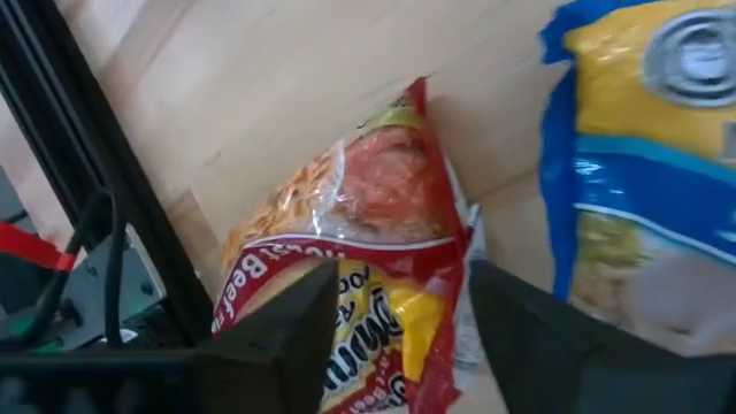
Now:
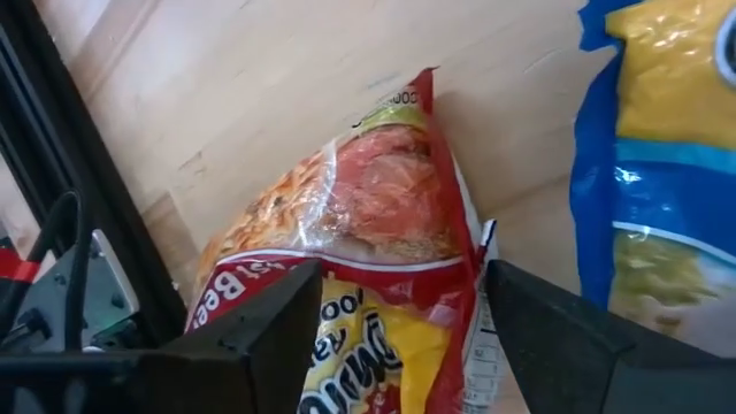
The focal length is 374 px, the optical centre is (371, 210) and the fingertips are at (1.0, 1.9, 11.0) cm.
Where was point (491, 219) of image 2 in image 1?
[477, 203]
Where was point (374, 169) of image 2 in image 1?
[377, 164]
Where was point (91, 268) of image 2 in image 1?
[124, 261]
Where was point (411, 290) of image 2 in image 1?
[410, 266]
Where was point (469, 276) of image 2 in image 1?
[459, 253]
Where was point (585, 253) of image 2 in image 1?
[554, 230]
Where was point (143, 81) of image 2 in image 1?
[166, 88]
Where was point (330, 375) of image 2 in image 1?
[342, 340]
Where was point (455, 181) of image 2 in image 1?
[446, 173]
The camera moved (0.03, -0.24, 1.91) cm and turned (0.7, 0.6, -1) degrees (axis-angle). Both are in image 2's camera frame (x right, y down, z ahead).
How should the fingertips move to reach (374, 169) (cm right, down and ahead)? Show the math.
In image 1: (377, 164)
Lens distortion: small
Without the rotation = (377, 164) rotated by (-0.7, -0.6, 1) degrees = (374, 169)
Parallax in x = 374 − 374 = 0 px, too small to triangulate
Estimated depth ≈ 10.1 cm
Right of the camera = (x − centre x) × depth / focal length = (374 − 371) × 10.1 / 374 = 0.1 cm
Down from the camera = (y − centre y) × depth / focal length = (169 − 210) × 10.1 / 374 = -1.1 cm
Offset = (right, down, depth) − fingertips = (0.1, -1.1, 10.1) − (1.0, 1.9, 11.0) = (-0.9, -3.0, -0.9) cm
Would closing now pinch that exact spot? no
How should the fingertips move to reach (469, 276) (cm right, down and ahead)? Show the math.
In image 1: (459, 253)
Lens distortion: small
Without the rotation = (459, 253) rotated by (-0.7, -0.6, 1) degrees = (454, 259)
Parallax in y = 259 − 276 = -17 px
Pixels from centre = 259 − 210 = 49 px
Depth = (focal length × move down − pixels from centre × move ahead) / parallax = (374 × (-0.24) − 49 × 1.91) / (-17) = (-89.76 − 93.59) / (-17) = -183.35 / (-17) = 10.8 cm
Right of the camera = (x − centre x) × depth / focal length = (469 − 371) × 10.8 / 374 = 2.8 cm
Down from the camera = (y − centre y) × depth / focal length = (276 − 210) × 10.8 / 374 = 1.9 cm
Offset = (right, down, depth) − fingertips = (2.8, 1.9, 10.8) − (1.0, 1.9, 11.0) = (1.8, 0.0, -0.2) cm
Would closing now pinch that exact spot? yes
